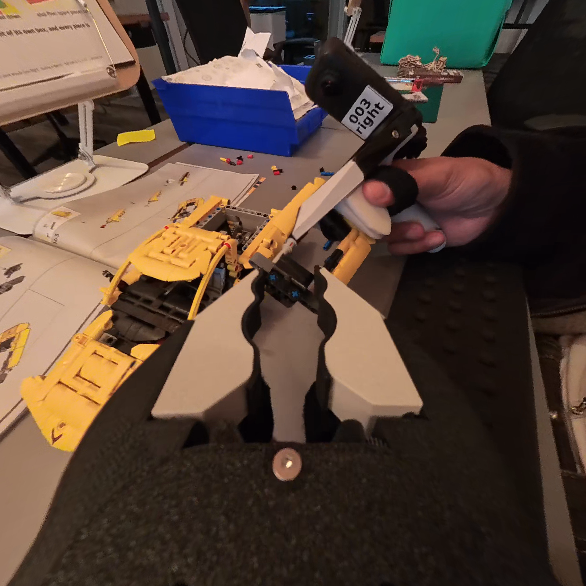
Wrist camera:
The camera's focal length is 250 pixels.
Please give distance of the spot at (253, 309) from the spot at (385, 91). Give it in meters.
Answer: 0.23
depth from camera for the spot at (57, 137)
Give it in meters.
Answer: 2.08
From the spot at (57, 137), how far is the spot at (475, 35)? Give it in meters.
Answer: 2.93
